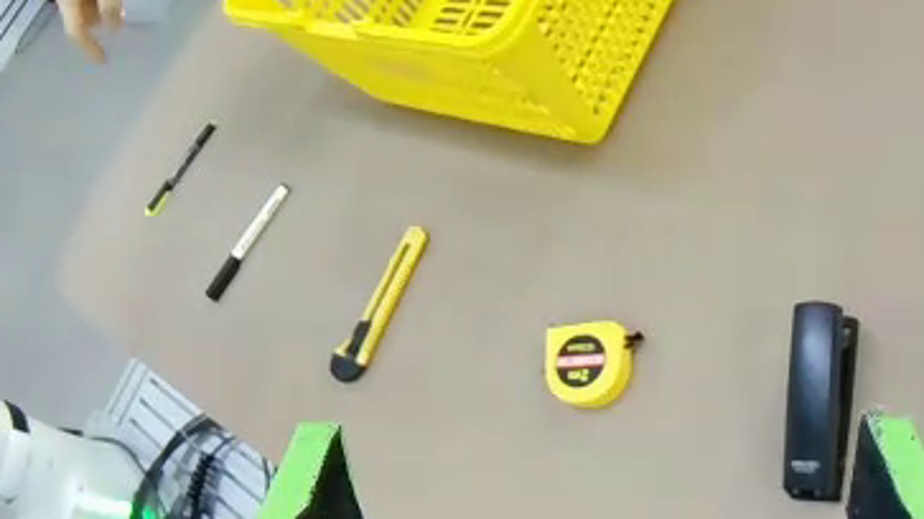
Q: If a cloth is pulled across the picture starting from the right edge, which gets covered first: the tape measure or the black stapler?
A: the black stapler
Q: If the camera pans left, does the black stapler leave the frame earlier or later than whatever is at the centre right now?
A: earlier
